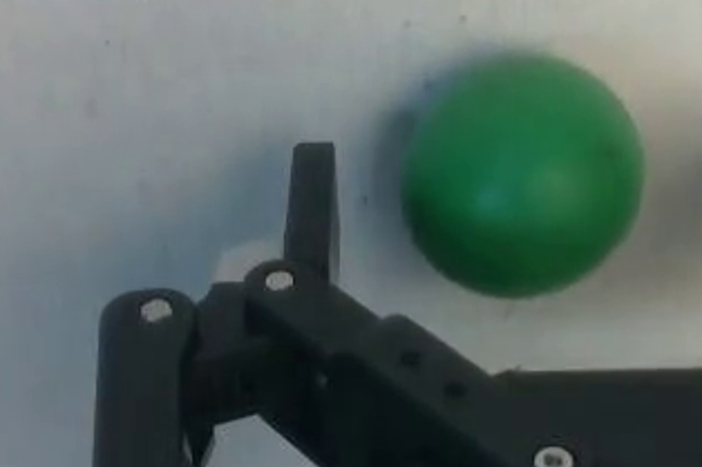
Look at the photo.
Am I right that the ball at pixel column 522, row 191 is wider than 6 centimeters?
Nope.
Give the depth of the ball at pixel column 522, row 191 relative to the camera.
221 millimeters.
